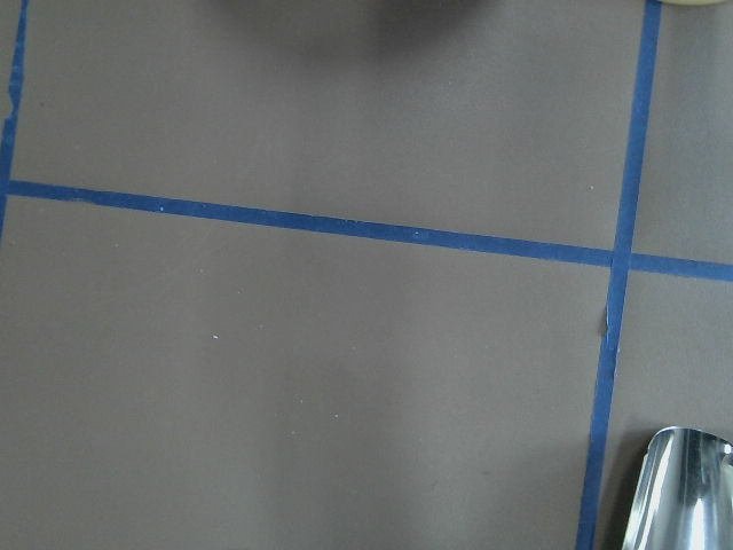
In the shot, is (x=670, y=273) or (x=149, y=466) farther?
(x=149, y=466)

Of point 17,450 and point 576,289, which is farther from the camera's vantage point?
point 17,450

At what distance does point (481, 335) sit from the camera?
0.330 m

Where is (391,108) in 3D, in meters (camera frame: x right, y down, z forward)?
(0.015, -0.105, 0.336)

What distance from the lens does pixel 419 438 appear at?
33.2 centimetres

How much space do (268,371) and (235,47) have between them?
212 millimetres

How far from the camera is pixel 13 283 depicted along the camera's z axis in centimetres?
35.2

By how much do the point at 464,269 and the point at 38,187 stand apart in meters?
0.287

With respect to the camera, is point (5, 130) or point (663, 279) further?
point (5, 130)

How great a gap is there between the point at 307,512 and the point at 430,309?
0.151 m

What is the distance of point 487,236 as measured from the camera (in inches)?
13.02

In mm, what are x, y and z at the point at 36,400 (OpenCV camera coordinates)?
(-220, 85, 350)

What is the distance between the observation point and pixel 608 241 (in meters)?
0.325

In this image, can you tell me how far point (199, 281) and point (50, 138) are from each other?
0.140 metres

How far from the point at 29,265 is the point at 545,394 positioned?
346 millimetres

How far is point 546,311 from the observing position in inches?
12.89

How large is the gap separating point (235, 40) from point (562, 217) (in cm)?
23.8

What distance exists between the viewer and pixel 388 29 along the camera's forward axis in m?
0.337

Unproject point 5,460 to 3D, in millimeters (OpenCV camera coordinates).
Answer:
(-242, 125, 351)

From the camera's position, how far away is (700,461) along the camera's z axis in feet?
1.031

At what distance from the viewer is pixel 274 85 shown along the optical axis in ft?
1.121
